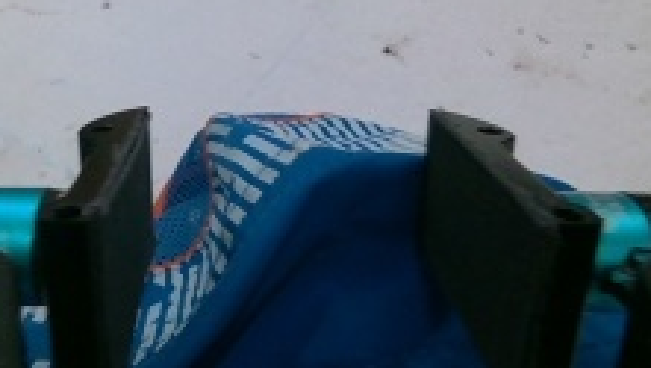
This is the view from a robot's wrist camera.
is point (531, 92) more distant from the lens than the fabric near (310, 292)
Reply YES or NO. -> YES.
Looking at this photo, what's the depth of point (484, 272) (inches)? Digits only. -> 3.5
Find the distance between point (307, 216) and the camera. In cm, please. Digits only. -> 9.5
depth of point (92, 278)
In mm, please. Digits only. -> 74
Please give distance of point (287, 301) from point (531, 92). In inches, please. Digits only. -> 6.7
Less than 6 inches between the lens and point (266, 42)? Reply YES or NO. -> NO.
